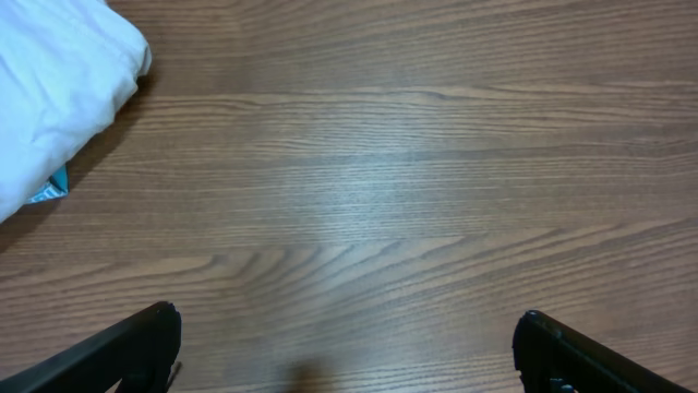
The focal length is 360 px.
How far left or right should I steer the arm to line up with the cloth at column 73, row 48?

left by 8.3 inches

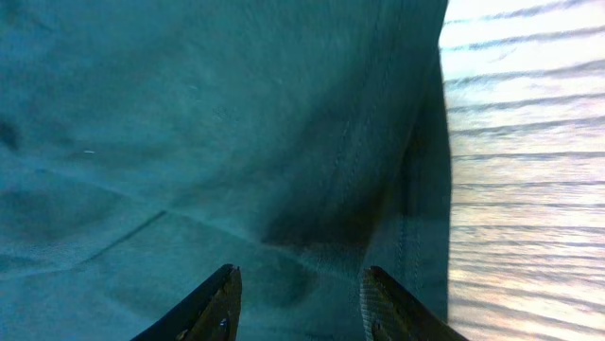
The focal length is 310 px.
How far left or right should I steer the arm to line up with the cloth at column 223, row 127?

left by 1.3 inches

